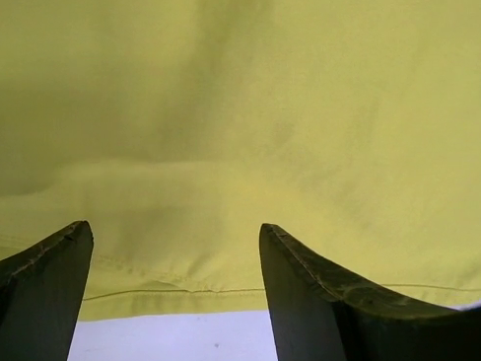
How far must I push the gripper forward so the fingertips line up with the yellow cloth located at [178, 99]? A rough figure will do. about 6 centimeters
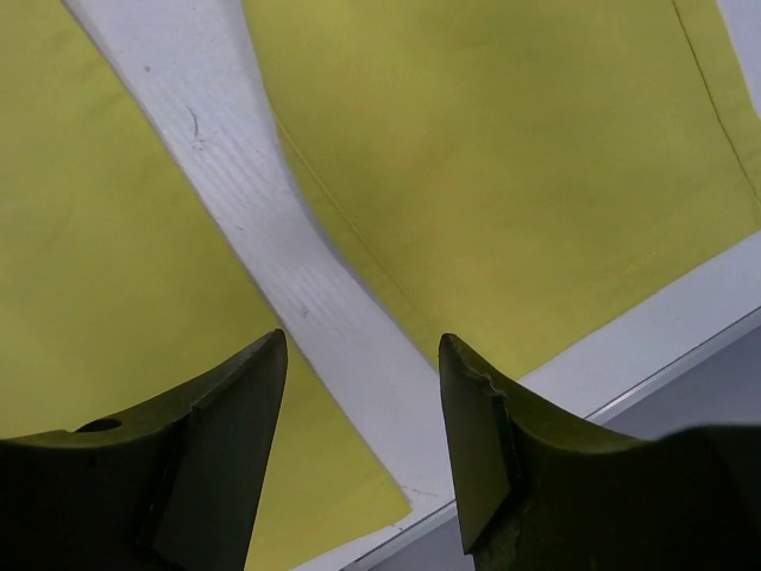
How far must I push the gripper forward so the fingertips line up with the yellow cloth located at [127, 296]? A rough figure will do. about 5 centimeters
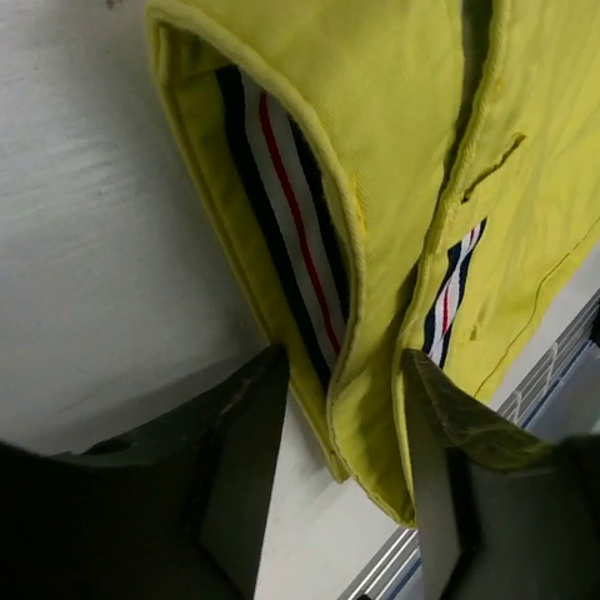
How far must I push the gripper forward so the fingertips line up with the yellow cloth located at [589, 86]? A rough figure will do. about 14 centimeters
